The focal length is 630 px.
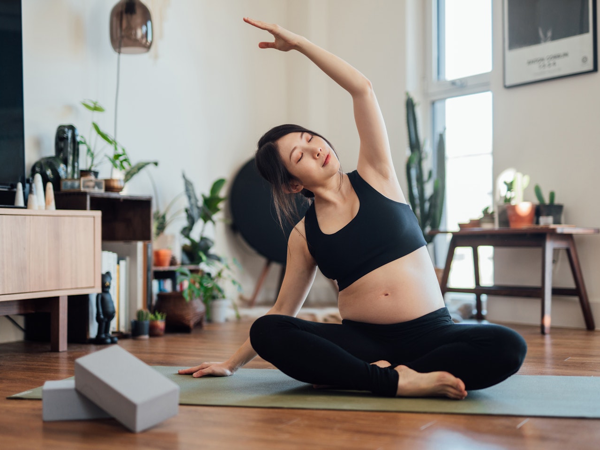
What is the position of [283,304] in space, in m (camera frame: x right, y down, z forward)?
(-0.04, 0.21, 1.65)

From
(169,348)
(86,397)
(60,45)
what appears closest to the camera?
(86,397)

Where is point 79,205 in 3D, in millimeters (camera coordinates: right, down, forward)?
(-965, -87, 2753)

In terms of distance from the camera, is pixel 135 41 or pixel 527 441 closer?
pixel 527 441

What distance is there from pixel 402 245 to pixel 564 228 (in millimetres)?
1673

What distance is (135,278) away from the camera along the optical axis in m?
3.02

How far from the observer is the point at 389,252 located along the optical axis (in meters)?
1.54

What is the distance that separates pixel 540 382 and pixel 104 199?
89.9 inches

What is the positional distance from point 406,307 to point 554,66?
231 cm

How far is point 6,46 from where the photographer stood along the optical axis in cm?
261

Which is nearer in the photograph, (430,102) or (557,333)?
(557,333)

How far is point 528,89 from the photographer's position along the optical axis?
3.41 meters

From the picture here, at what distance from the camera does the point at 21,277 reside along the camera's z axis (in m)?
2.40

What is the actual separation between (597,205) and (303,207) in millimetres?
1496

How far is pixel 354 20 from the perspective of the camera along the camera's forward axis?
453cm

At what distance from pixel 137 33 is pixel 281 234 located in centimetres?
156

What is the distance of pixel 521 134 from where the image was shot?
3.43 m

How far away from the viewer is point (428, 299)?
1.55m

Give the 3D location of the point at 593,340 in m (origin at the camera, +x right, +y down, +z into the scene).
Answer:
(1.24, 0.49, 2.65)

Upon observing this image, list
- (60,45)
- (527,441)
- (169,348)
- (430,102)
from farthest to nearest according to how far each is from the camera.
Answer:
(430,102), (60,45), (169,348), (527,441)

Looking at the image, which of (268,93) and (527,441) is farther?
(268,93)

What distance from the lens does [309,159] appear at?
5.07 feet

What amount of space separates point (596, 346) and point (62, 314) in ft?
7.04
